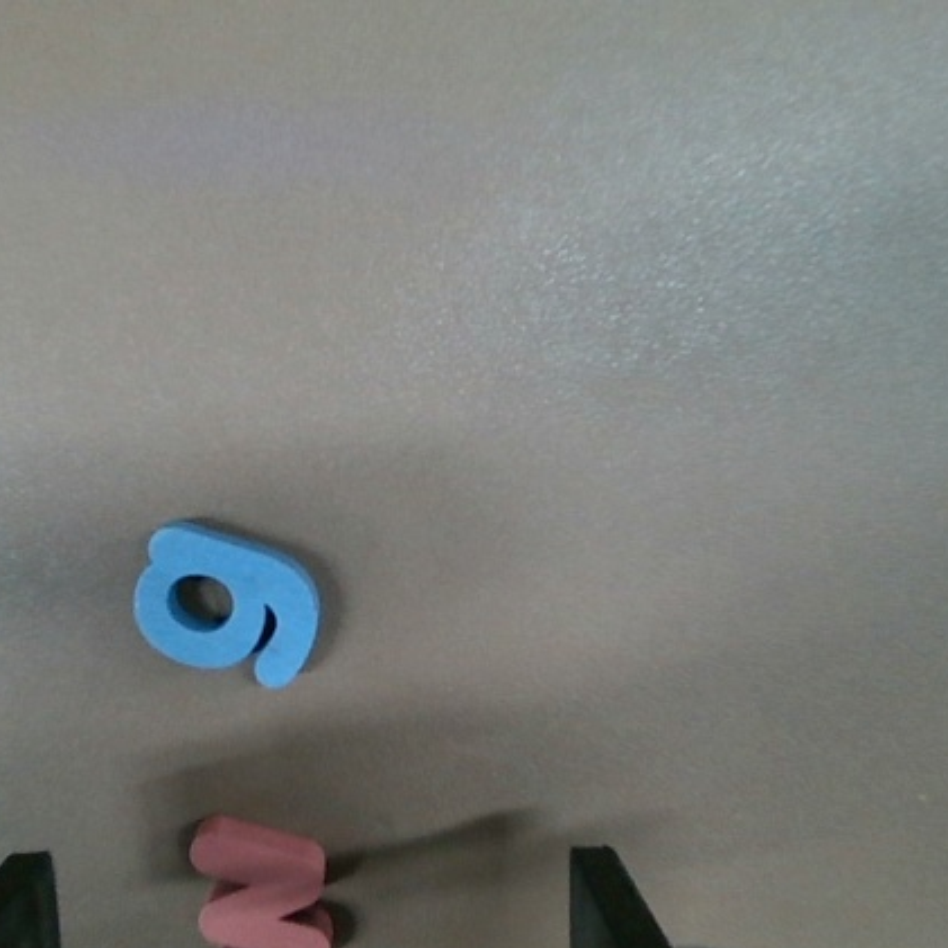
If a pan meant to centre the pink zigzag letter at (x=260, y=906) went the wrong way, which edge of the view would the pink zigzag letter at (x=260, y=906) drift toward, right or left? left
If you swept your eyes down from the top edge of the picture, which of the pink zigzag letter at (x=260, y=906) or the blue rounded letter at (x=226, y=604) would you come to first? the blue rounded letter
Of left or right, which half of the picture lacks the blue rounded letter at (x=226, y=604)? right
